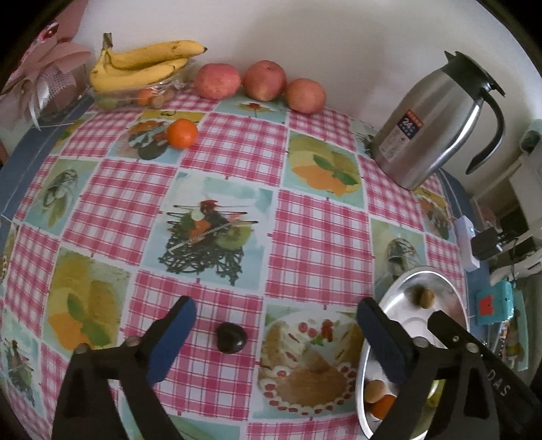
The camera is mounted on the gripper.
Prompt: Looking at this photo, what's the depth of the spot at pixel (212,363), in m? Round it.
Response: 0.15 meters

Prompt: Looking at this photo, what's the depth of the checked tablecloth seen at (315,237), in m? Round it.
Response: 0.22 meters

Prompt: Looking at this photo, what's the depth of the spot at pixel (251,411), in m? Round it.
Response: 0.14 meters

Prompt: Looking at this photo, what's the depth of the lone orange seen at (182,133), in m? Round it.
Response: 0.20 meters

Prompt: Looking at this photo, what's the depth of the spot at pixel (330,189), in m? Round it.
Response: 0.26 meters

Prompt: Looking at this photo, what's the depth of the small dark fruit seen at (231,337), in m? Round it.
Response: 0.15 meters

